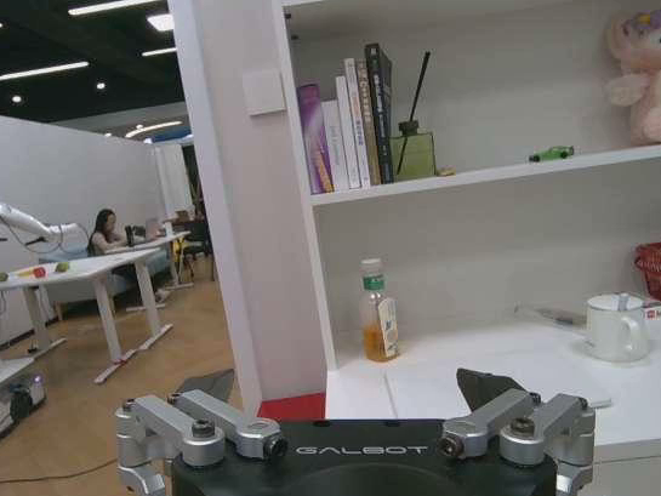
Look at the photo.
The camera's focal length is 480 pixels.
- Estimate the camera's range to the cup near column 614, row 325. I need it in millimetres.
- Around 798 mm
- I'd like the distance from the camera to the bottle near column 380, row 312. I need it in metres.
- Around 0.926 m
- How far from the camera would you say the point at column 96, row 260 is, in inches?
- Around 152.9 in
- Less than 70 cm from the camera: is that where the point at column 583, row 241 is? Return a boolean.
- False
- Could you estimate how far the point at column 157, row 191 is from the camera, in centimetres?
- Around 625.5 cm
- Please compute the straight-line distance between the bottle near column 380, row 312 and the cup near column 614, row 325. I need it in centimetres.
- Around 40.1 cm
